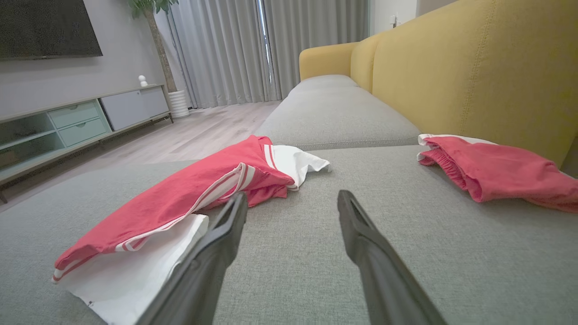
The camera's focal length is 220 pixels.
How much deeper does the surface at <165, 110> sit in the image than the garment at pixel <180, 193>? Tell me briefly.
Approximately 2487 mm.

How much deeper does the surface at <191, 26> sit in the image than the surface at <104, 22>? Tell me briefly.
Approximately 982 mm.

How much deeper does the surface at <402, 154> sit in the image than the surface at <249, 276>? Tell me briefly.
Approximately 208 mm.

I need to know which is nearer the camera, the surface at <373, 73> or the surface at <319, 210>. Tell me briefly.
The closer one is the surface at <319, 210>.

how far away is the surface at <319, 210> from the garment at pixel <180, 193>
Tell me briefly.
176 mm

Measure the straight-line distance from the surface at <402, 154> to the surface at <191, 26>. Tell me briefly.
Best guess: 4038 mm.

